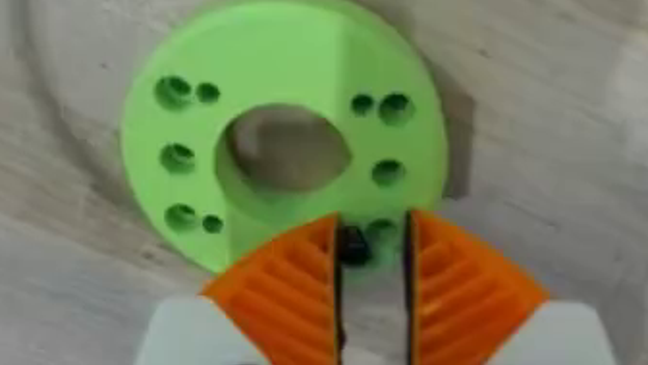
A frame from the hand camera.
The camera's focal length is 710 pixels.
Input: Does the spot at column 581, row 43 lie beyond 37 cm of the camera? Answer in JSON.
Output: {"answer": false}
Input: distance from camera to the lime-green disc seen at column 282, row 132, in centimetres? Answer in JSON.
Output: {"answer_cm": 20.8}
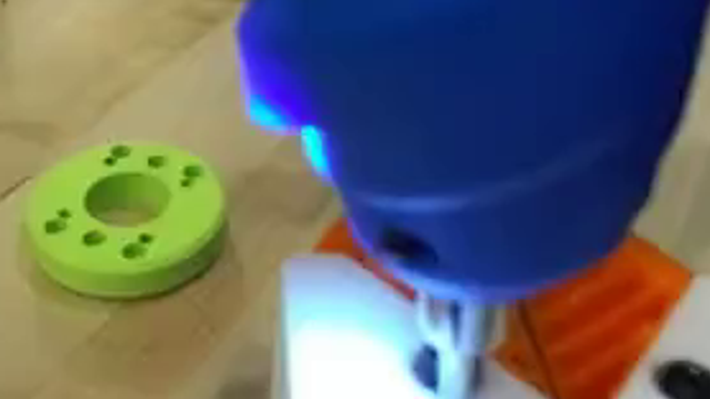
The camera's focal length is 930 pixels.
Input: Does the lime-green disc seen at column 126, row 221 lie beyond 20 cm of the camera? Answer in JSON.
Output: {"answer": true}
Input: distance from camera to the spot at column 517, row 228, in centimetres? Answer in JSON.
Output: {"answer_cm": 12.2}
